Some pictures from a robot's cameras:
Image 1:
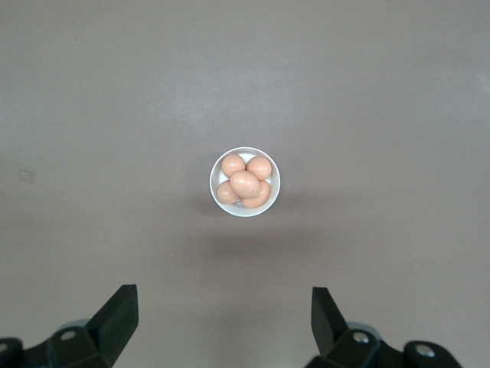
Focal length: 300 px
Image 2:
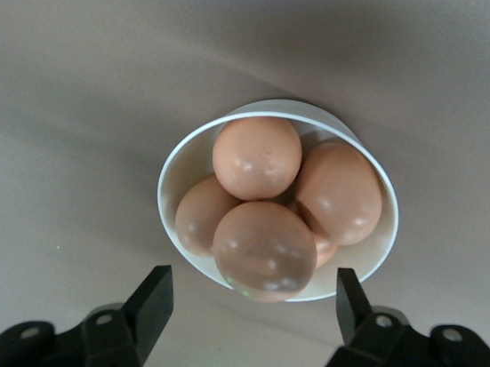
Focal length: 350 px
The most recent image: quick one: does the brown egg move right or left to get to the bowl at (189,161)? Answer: left
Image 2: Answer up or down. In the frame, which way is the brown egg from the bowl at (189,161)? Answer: down
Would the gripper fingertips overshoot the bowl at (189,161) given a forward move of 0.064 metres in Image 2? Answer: yep
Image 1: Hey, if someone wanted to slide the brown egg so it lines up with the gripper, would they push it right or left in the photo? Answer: left
